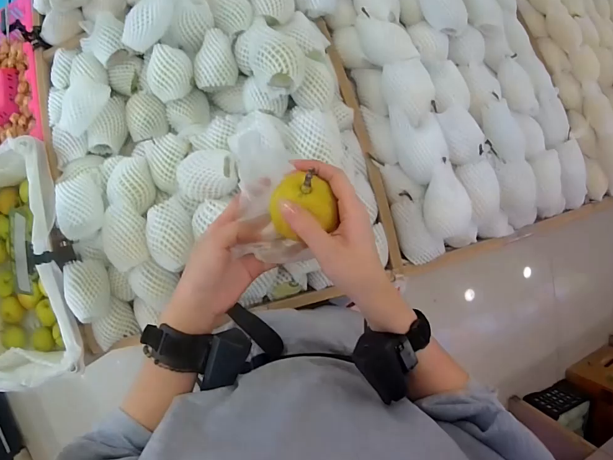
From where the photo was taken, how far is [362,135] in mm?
655

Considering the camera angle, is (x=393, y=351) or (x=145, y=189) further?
(x=145, y=189)

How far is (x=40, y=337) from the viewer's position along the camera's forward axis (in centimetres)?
64.2

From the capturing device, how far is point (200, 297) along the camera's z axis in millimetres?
341

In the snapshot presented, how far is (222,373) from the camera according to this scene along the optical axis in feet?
1.09

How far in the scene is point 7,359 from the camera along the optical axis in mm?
515

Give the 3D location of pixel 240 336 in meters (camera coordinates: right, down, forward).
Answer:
(-0.059, 0.098, 0.339)

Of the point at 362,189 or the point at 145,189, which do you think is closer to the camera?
the point at 145,189

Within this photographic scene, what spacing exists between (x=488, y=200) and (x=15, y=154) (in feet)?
2.84

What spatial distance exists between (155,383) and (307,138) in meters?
0.37

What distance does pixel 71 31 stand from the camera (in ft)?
1.92

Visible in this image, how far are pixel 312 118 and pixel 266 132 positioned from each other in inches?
2.75

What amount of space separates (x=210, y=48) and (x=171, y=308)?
44.6cm

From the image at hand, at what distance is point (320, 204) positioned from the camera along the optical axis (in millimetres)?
329

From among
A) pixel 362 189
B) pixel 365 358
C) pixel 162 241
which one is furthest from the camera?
pixel 362 189

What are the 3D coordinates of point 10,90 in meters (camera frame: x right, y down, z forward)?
(-0.660, -0.348, 0.645)

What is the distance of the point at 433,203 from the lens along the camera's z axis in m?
0.62

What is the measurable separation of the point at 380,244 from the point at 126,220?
0.42m

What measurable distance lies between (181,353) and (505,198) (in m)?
0.60

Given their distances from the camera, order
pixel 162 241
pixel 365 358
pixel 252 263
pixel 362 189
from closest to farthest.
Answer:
pixel 365 358, pixel 252 263, pixel 162 241, pixel 362 189

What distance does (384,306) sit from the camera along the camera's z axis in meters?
0.33

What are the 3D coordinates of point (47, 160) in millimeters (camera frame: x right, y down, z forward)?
(-456, -136, 561)

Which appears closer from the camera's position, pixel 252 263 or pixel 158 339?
pixel 158 339
